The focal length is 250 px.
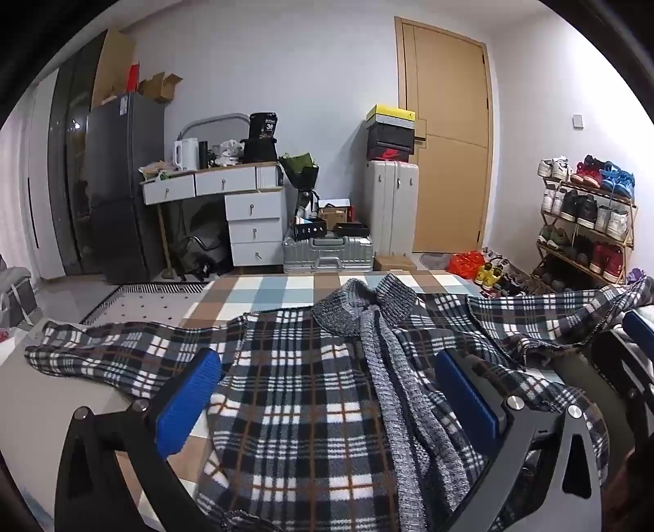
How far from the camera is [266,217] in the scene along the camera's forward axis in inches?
54.49

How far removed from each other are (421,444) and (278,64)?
6.904 ft

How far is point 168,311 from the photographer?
1176mm

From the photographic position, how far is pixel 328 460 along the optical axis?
0.648 feet

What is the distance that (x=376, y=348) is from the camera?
12.92 inches

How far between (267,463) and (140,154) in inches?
69.78

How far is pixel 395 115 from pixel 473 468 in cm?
160.5

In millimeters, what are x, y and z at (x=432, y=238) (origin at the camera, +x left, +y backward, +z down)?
(-896, -2018, -345)

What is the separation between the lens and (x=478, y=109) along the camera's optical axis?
152.0cm

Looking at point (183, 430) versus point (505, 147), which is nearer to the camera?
point (183, 430)

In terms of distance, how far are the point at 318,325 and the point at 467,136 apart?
212.6cm

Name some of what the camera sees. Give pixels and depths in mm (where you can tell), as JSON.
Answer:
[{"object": "wooden door", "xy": [445, 135], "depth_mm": 1634}, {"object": "dark fridge", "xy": [119, 184], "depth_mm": 1099}, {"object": "grey knit collar", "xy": [360, 307]}, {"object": "shoe rack", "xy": [597, 234]}]

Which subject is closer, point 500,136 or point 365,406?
point 365,406

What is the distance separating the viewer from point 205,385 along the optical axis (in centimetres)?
9.0

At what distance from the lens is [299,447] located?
0.689ft

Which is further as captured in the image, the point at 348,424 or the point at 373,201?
the point at 373,201

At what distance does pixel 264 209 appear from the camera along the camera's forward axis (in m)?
1.36

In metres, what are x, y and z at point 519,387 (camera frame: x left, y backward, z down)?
(-0.223, -0.210, 0.125)
